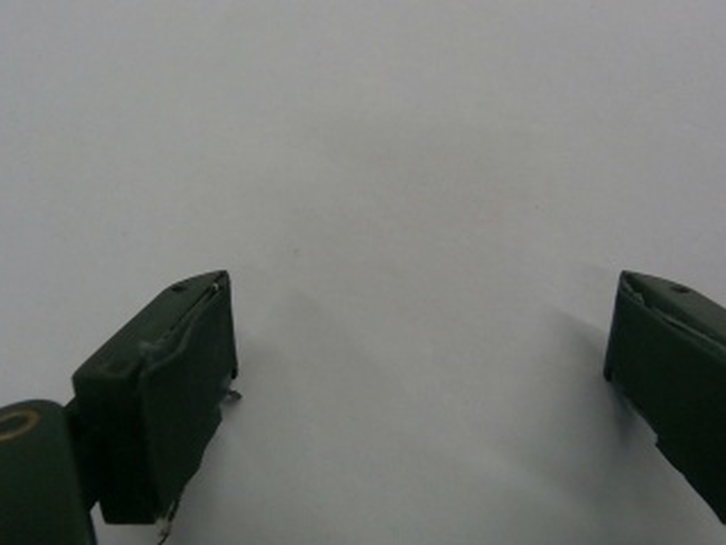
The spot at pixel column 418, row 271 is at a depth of 0.117m.
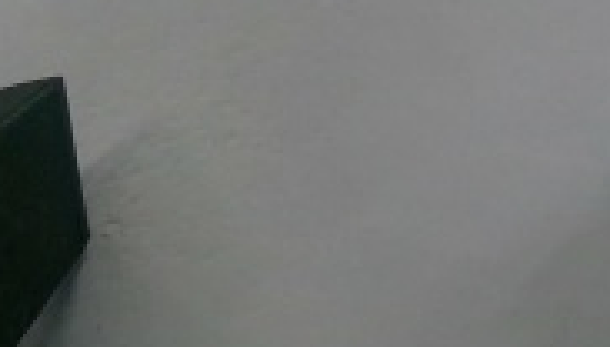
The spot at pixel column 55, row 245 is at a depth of 0.086m.
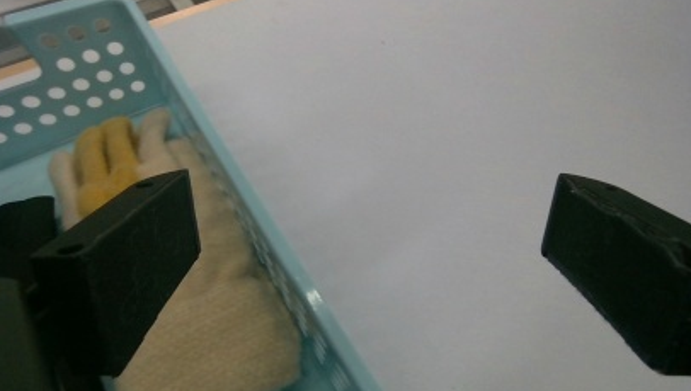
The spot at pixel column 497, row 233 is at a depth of 0.241m.
